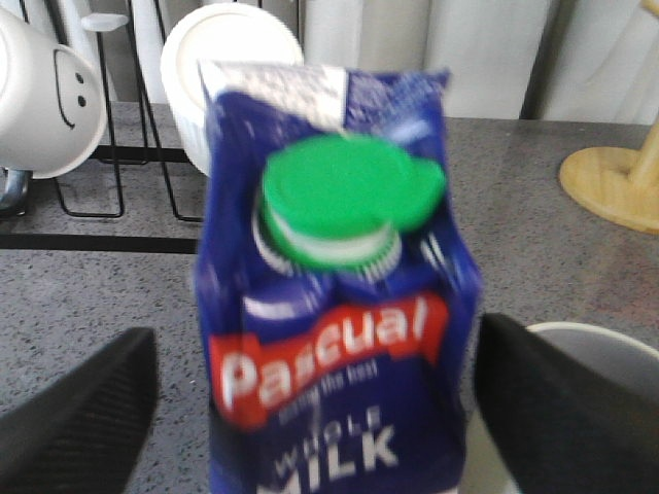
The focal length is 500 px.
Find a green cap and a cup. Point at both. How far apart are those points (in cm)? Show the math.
Green cap: at (342, 195), depth: about 9.0 cm
Cup: at (54, 120), depth: about 27.5 cm
Difference across the image: about 16.0 cm
Depth difference = 27.5 - 9.0 = 18.5 cm
Distance = sqrt(difference across the image^2 + depth difference^2) = sqrt(16.0^2 + 18.5^2) = 24.5 cm
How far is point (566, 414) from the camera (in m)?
0.08
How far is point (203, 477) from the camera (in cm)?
24.7
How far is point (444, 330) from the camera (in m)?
0.09
